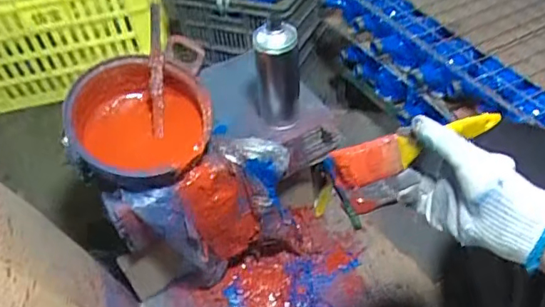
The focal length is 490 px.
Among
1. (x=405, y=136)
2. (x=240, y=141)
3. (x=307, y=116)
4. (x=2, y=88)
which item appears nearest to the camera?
(x=405, y=136)

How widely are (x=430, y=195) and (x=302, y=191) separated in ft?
1.66

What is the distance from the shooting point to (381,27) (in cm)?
101.2

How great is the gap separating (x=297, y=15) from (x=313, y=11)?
0.14 metres

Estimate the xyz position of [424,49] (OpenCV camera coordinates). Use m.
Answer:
(0.282, -0.192, 0.915)

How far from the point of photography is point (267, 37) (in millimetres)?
716

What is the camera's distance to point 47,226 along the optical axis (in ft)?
2.25

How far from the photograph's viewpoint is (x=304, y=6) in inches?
52.69

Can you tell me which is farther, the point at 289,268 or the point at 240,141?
the point at 289,268

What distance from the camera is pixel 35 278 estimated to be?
1.886 ft

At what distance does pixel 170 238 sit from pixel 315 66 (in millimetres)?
802

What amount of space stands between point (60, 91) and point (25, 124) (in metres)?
0.16

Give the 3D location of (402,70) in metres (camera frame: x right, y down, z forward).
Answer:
(0.269, -0.172, 1.021)

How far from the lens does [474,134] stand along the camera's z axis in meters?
0.48

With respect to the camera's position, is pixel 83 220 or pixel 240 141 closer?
pixel 240 141

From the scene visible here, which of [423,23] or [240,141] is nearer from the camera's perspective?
[240,141]

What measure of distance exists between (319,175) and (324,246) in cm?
19.1

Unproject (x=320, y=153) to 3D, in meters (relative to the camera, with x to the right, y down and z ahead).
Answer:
(0.085, 0.001, 0.867)

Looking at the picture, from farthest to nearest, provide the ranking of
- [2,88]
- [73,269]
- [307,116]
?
[2,88]
[307,116]
[73,269]

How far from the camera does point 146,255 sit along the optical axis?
79.7cm

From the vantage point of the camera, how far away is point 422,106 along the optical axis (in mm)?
932

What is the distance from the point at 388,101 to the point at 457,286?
0.42m

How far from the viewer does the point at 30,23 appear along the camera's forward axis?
3.631ft
